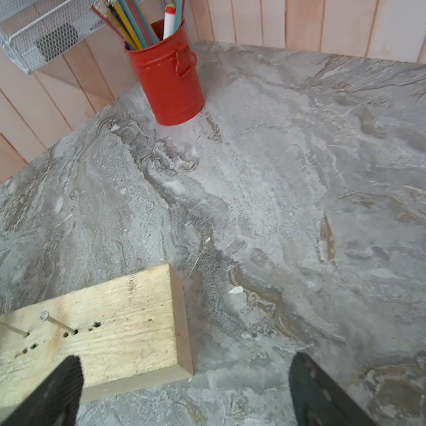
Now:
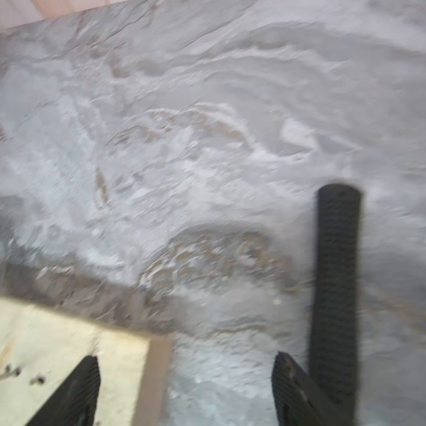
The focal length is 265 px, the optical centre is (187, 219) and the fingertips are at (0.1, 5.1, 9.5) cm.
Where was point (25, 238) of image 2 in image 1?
[224, 245]
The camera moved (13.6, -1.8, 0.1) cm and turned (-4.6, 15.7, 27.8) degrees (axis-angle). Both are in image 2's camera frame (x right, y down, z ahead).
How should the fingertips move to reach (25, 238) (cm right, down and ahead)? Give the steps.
Match in image 1: (224, 245)
Lens distortion: small
Without the rotation = (224, 245) rotated by (4.6, -15.7, -27.8) degrees = (156, 221)
Shift in x = 156 − 25 = 131 px
Pixels from centre = 156 − 187 = -31 px
Depth = (focal length × move right − pixels from centre × move ahead) / shift = (265 × 13.6 − (-31) × 0.1) / 131 = (3604 − (-3.1)) / 131 = 3607.1 / 131 = 27.5 cm
Right of the camera = (x − centre x) × depth / focal length = (25 − 187) × 27.5 / 265 = -16.8 cm
Down from the camera = (y − centre y) × depth / focal length = (238 − 219) × 27.5 / 265 = 2.0 cm
From the fingertips = (right, down, depth) − fingertips = (-16.8, 2.0, 27.5) − (0.1, 5.1, 9.5) = (-16.9, -3.1, 18.0) cm
Between the fingers? no
